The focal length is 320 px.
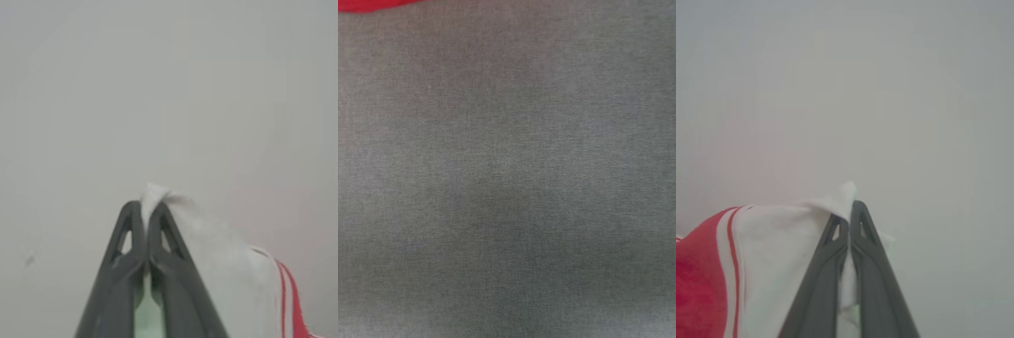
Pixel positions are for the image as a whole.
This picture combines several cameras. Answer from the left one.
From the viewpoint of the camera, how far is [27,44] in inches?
12.31

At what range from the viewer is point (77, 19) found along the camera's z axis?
323 millimetres

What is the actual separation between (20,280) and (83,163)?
0.11 metres

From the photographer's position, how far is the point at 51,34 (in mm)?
317

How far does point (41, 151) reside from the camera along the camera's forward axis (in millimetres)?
300

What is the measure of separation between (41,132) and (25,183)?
0.176 feet

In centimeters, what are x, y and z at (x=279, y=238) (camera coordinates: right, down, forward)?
(10.4, 6.6, 31.4)

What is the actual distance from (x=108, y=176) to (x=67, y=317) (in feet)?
0.40

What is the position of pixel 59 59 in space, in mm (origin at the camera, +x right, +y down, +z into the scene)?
(-112, -112, 318)

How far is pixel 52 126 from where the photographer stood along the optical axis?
12.17 inches

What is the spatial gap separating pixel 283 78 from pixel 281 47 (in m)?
0.04

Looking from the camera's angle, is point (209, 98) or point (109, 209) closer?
point (109, 209)

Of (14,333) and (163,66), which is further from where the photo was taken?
(163,66)

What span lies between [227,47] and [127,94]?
0.13 m

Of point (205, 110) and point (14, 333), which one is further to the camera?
point (205, 110)

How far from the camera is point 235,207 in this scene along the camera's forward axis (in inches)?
11.96

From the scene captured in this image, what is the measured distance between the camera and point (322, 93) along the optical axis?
1.270ft

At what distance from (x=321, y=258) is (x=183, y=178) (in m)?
0.18

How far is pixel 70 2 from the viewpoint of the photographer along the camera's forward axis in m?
0.32

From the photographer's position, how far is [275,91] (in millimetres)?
376

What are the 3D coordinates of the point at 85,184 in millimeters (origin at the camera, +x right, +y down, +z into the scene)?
(-74, 14, 281)
